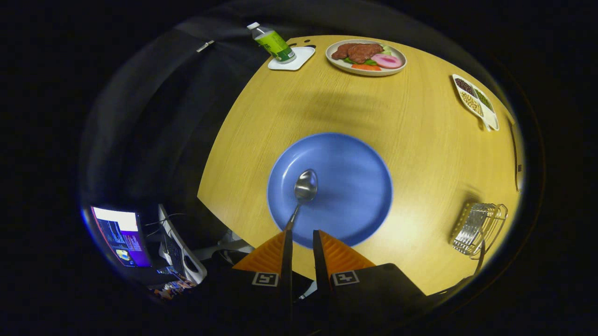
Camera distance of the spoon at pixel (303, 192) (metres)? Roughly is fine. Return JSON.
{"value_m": 0.26}

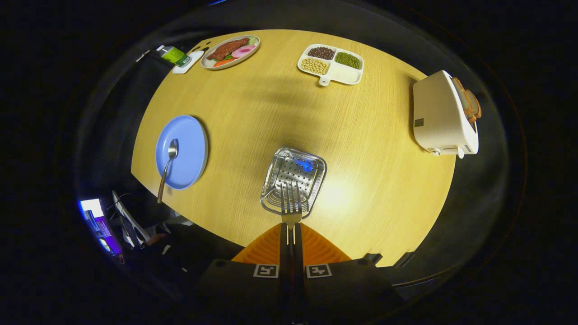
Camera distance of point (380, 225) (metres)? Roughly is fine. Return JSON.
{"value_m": 0.27}

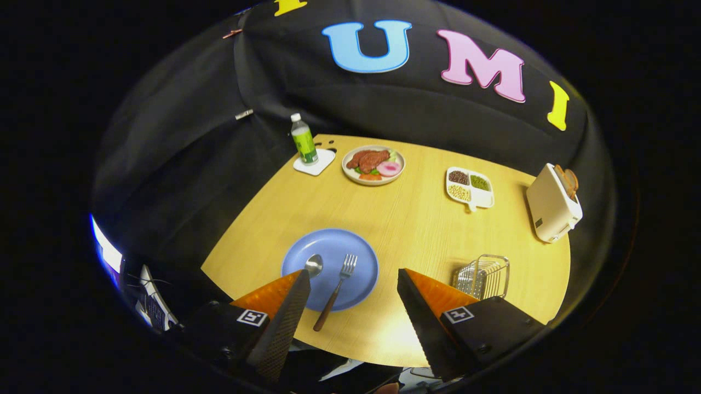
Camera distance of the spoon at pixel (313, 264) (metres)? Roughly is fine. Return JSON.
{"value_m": 0.35}

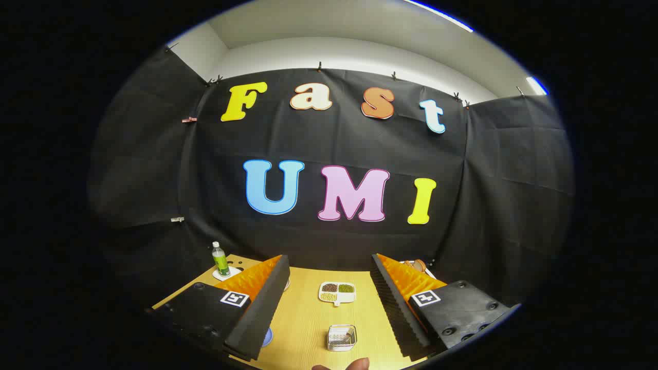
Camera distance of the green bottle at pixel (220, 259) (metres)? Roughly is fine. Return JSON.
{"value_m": 0.58}

